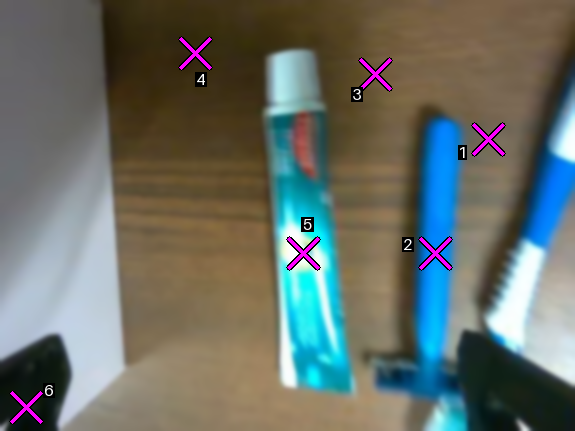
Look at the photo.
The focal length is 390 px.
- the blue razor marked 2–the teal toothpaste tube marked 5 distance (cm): 5.1
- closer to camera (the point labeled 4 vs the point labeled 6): point labeled 6
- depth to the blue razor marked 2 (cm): 15.7
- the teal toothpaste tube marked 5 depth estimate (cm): 16.1
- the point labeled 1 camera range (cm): 15.7
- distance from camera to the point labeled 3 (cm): 16.1
